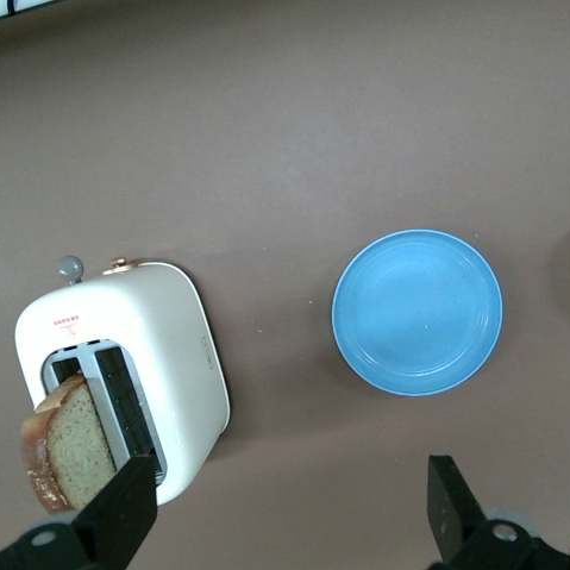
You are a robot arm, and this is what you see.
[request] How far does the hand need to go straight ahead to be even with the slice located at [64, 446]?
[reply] 20 centimetres forward.
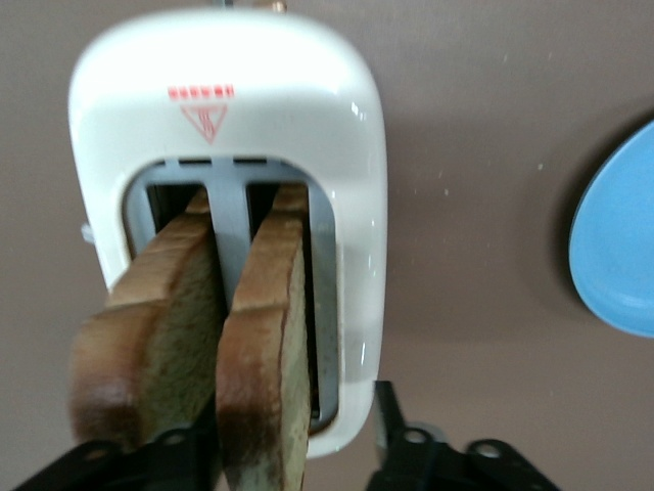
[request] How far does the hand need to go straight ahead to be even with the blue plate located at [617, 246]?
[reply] 16 centimetres forward.
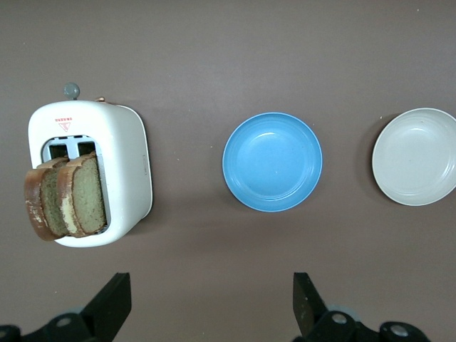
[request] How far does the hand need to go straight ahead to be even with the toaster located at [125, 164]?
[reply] 27 centimetres forward.
